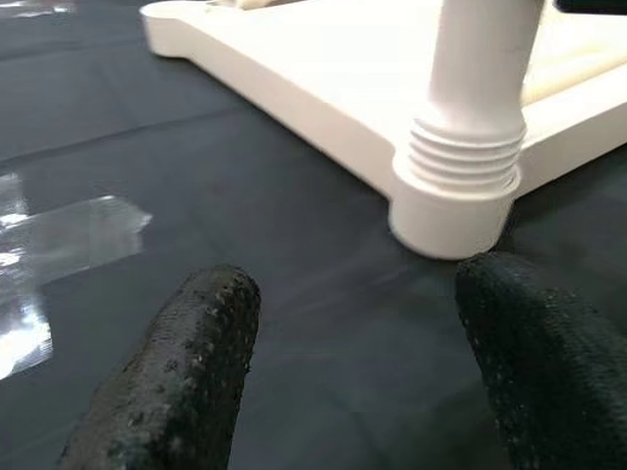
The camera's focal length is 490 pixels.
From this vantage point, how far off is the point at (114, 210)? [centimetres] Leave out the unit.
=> 24.8
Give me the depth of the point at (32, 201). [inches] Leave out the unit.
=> 9.9
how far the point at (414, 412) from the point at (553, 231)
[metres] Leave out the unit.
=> 0.132
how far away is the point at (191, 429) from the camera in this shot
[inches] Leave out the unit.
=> 2.4
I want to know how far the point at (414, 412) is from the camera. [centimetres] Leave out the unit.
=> 16.2
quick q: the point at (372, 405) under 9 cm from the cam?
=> no
